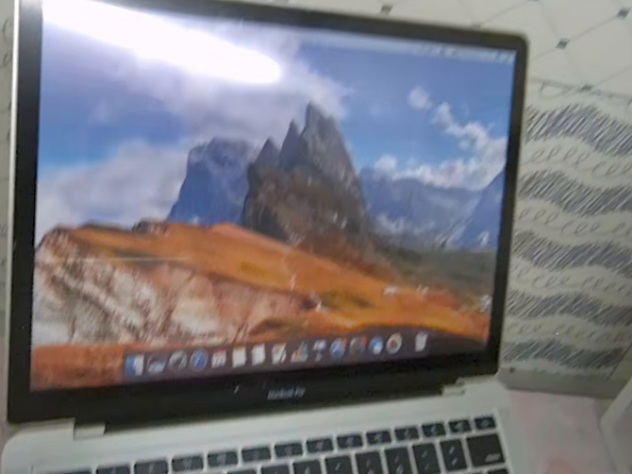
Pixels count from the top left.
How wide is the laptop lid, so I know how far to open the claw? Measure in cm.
Around 20.6 cm.

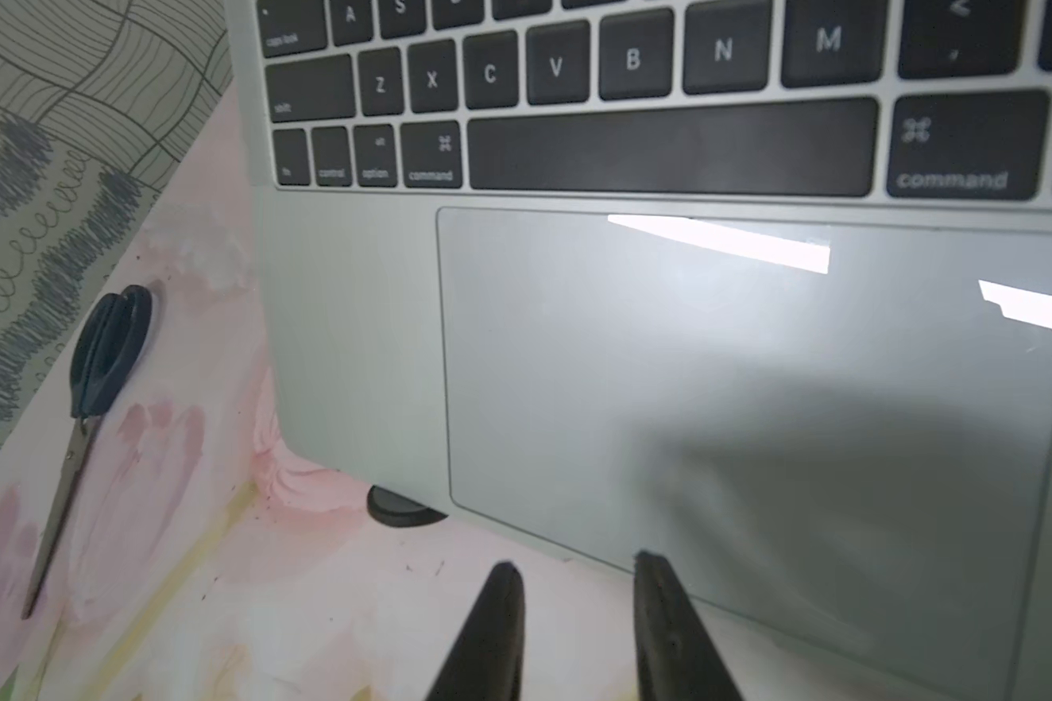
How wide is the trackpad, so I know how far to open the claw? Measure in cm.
Around 8.5 cm.

